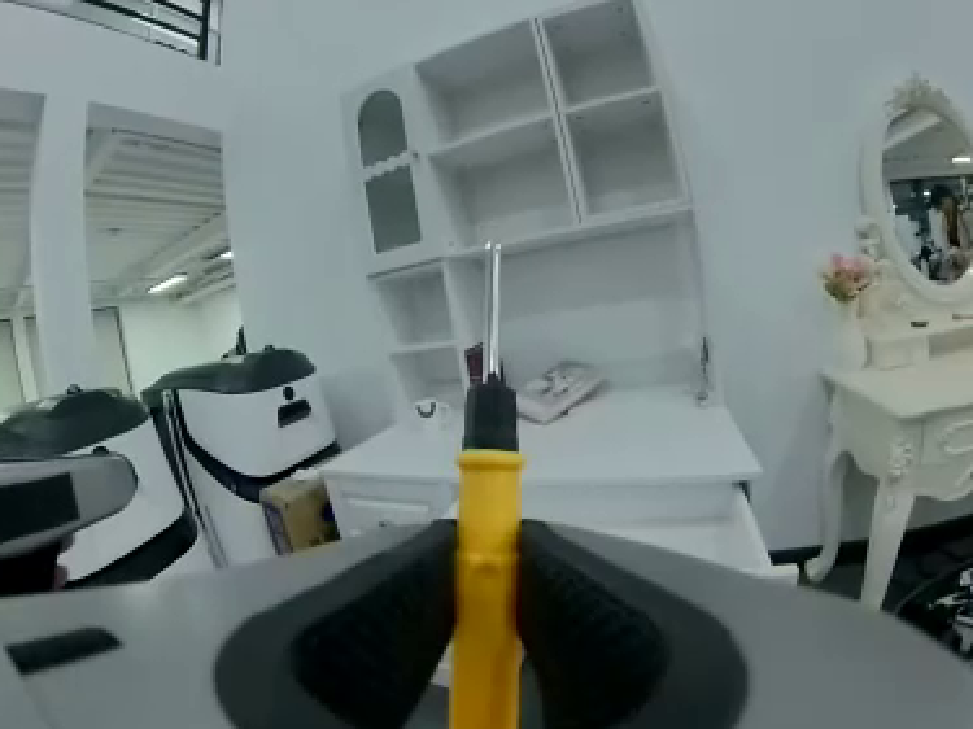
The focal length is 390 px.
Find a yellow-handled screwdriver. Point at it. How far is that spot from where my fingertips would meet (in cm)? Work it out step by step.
Where the fingertips would meet: pixel (465, 509), depth ≈ 10.7 cm
Yellow-handled screwdriver: pixel (483, 559), depth ≈ 10.0 cm
Ahead = object depth - fingertip depth = 10.0 - 10.7 = -0.7 cm
Right of the fingertips ≈ 0.5 cm
Down from the fingertips ≈ 1.2 cm
Straight-line distance = sqrt(ahead^2 + right^2 + down^2) = sqrt((-0.7)^2 + 0.5^2 + 1.2^2) = 1.5 cm
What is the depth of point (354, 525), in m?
0.956
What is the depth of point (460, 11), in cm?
126.5
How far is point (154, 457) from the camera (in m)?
0.908
